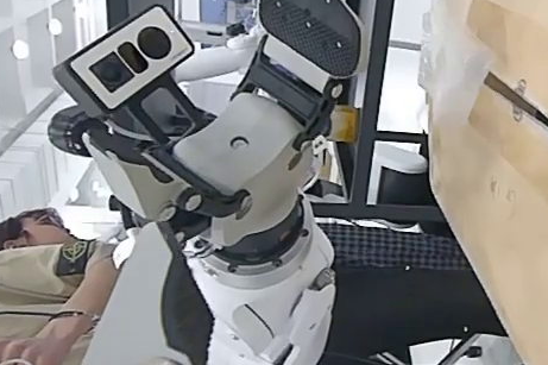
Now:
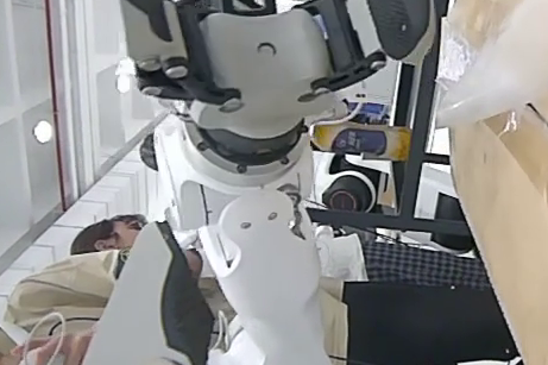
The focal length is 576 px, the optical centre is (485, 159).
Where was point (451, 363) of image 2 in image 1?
[405, 345]
